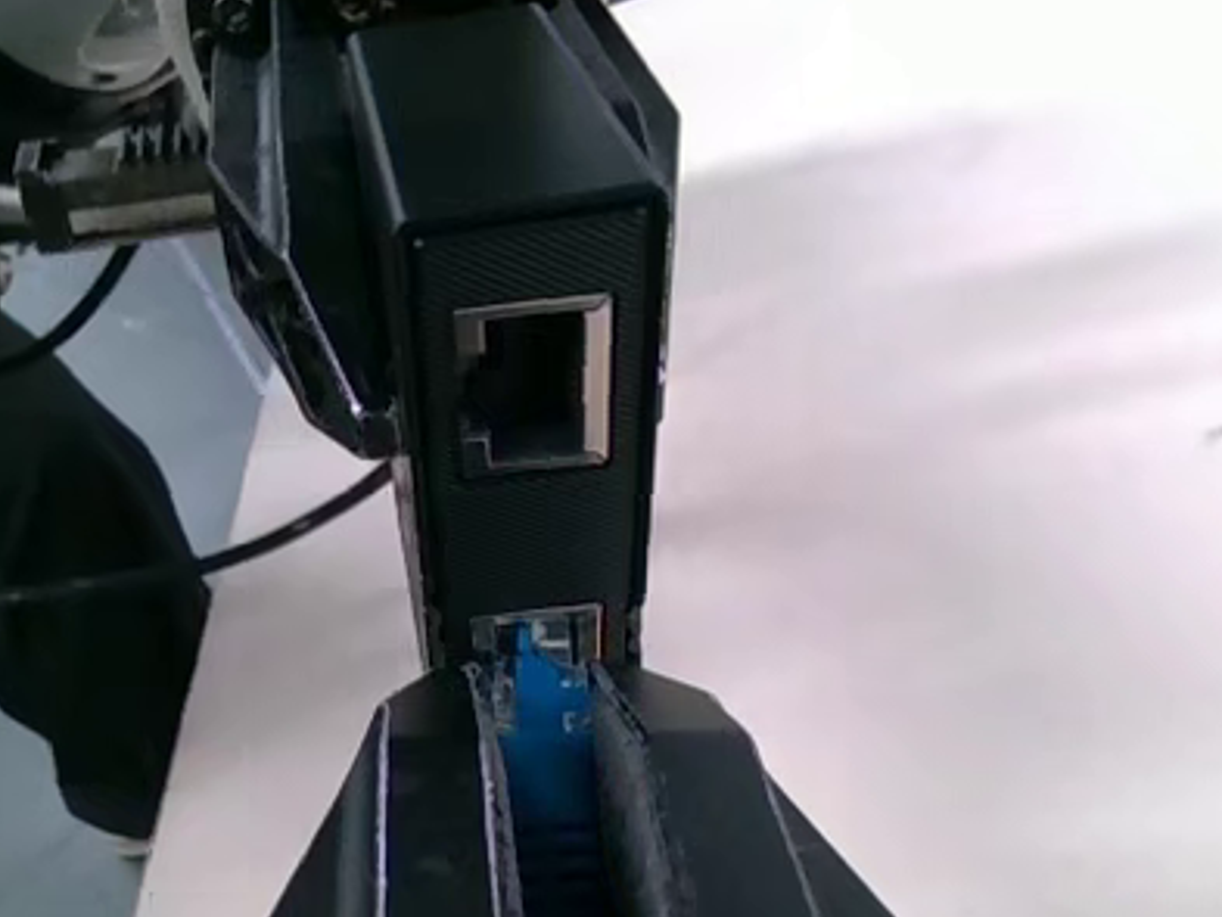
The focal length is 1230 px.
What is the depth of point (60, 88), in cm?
25.7
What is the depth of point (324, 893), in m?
0.07
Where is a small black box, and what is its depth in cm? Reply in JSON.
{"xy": [511, 334], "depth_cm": 9.1}
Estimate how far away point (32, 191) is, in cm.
15.2
